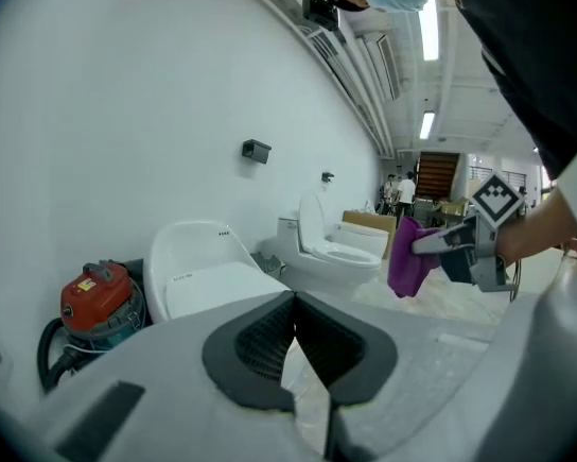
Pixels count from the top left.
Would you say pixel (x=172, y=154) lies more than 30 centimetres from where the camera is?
Yes
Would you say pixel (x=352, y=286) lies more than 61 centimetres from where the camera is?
Yes
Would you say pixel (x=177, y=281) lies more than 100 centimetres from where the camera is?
No
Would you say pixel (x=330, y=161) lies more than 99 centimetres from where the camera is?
Yes
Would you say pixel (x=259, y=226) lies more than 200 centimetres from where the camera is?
No
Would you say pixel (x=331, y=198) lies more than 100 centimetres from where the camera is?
Yes
